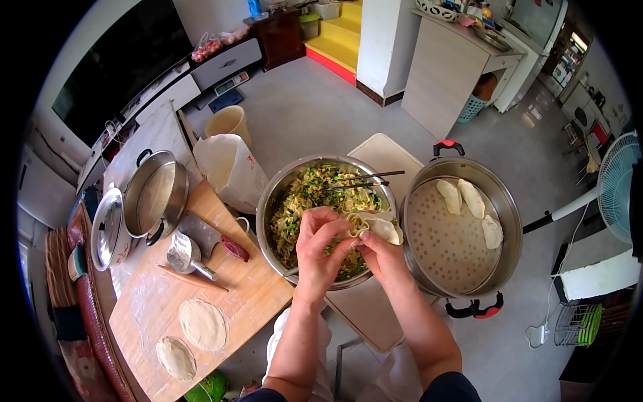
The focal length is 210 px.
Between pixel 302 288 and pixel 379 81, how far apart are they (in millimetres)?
1327

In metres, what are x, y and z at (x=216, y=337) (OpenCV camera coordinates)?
(-0.326, 0.354, 0.425)

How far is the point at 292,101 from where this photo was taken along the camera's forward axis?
138.1 centimetres

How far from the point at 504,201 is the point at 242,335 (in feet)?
2.554

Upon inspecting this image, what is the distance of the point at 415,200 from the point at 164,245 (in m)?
0.808

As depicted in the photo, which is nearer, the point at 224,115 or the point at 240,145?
the point at 240,145

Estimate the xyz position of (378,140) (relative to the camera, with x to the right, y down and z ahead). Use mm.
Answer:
(151, -233, 650)

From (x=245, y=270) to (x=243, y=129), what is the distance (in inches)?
33.79

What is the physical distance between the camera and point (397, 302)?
328mm

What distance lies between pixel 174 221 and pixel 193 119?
1.393 m

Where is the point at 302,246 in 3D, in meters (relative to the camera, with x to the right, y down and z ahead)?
(-0.045, 0.052, 0.296)

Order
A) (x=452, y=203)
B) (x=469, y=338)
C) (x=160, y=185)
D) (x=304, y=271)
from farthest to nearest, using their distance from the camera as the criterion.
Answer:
(x=469, y=338) → (x=160, y=185) → (x=452, y=203) → (x=304, y=271)

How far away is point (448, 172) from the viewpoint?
512mm

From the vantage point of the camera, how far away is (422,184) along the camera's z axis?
0.518 meters

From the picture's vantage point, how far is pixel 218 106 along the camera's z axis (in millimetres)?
1353

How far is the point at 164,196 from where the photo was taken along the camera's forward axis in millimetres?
587

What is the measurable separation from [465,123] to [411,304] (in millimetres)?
1509

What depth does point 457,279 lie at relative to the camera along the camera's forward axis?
1.382 ft

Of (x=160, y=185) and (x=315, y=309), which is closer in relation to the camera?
(x=315, y=309)

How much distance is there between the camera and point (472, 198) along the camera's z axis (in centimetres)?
46.0

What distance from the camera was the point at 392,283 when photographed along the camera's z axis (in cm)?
32.9

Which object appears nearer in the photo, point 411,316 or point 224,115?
point 411,316

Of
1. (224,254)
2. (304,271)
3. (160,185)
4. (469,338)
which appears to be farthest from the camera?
(469,338)
